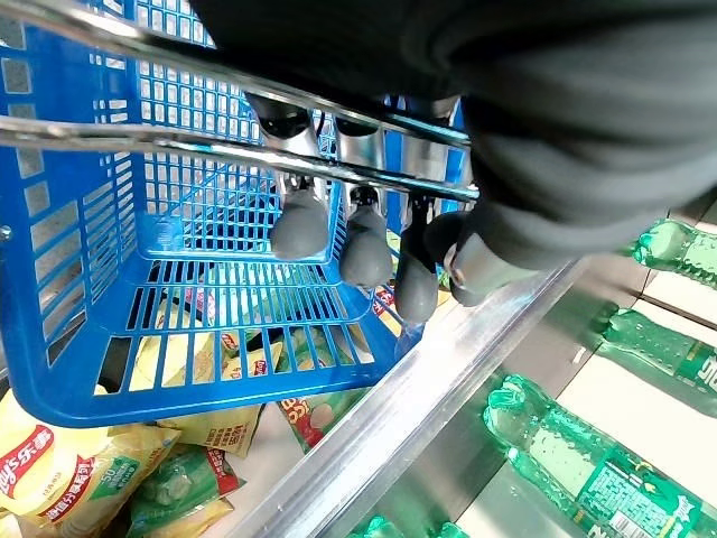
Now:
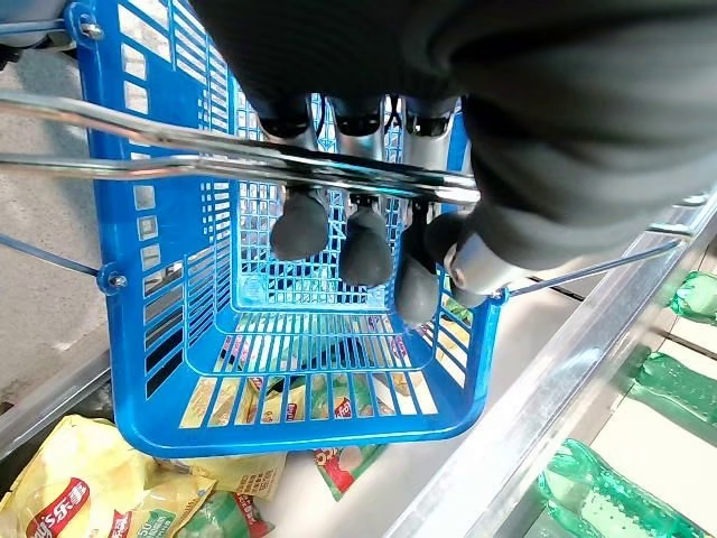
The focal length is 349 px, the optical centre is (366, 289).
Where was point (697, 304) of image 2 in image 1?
[660, 250]
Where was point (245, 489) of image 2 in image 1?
[214, 442]
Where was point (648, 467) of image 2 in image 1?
[611, 421]
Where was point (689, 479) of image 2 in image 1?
[653, 432]
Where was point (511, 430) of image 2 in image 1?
[449, 359]
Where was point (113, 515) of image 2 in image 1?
[76, 459]
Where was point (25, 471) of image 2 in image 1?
out of view
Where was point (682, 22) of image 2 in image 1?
on the gripper
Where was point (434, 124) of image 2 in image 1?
on the gripper
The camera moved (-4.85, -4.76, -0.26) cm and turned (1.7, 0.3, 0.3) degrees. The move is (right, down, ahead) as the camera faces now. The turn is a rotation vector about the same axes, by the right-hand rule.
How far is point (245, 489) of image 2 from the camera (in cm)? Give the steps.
Match in image 1: (214, 442)
Lens distortion: small
Corrected for the turn = (214, 442) rotated by (-1.7, -0.3, -0.3) degrees = (211, 456)
Parallax in x = 211 - 245 = -34 px
Pixels from centre = 211 - 366 = -155 px
Depth = (focal length * move right - pixels from centre * move ahead) / parallax = (349 * (-4.85) - (-155) * (-0.26)) / (-34) = (-1692.65 - 40.3) / (-34) = -1732.95 / (-34) = 51.0 cm
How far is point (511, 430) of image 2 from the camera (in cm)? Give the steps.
Match in image 1: (449, 359)
Lens distortion: small
Corrected for the turn = (449, 359) rotated by (-1.7, -0.3, -0.3) degrees = (448, 369)
Parallax in x = 448 - 511 = -63 px
Pixels from centre = 448 - 366 = 82 px
Depth = (focal length * move right - pixels from centre * move ahead) / parallax = (349 * (-4.85) - 82 * (-0.26)) / (-63) = (-1692.65 - (-21.32)) / (-63) = -1671.33 / (-63) = 26.5 cm
